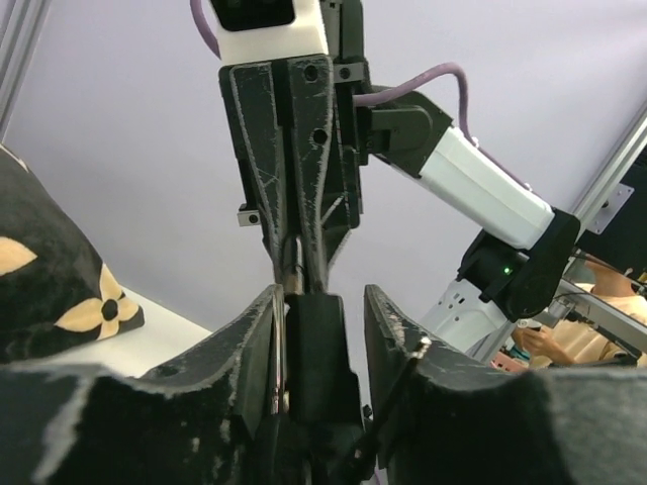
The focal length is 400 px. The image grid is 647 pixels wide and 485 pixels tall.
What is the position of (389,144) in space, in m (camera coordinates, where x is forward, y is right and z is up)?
(0.309, 0.047, 0.076)

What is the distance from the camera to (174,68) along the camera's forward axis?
27.24 inches

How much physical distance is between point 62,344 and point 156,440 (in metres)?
0.549

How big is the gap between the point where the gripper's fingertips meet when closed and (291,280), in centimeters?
2.0

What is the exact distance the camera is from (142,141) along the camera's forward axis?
72.3 cm

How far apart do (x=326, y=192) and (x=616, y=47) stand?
72.5 centimetres

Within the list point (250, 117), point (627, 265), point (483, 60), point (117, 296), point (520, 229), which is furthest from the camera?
point (627, 265)

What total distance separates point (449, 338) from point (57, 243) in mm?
482

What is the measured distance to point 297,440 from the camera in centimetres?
11.7

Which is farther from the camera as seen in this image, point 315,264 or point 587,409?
point 315,264

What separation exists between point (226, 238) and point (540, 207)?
54.7 centimetres

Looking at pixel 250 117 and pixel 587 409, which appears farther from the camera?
pixel 250 117

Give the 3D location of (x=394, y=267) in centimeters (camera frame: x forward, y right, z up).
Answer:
(76.5, 12.6, -4.9)

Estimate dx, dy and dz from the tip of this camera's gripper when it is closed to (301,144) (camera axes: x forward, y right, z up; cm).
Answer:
(4.7, -1.1, 6.7)

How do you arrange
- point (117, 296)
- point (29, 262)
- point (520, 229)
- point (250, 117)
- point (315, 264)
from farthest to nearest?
point (117, 296)
point (29, 262)
point (520, 229)
point (250, 117)
point (315, 264)

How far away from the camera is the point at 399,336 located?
0.307 ft

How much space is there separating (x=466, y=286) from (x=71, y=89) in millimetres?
749

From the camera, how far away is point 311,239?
0.177m

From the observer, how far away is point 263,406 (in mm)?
103

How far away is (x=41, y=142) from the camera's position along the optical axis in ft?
2.388

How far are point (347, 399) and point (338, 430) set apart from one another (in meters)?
0.010

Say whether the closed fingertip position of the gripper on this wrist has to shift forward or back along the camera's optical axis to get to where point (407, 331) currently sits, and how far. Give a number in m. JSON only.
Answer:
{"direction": "back", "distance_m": 0.052}

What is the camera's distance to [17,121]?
2.364 feet

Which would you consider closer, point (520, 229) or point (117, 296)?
point (520, 229)

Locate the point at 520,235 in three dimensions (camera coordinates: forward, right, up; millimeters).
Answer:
(413, 200, 6)

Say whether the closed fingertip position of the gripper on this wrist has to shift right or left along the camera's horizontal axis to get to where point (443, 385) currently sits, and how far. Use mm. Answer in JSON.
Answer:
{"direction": "right", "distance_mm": 19}

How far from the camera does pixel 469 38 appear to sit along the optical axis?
26.28 inches
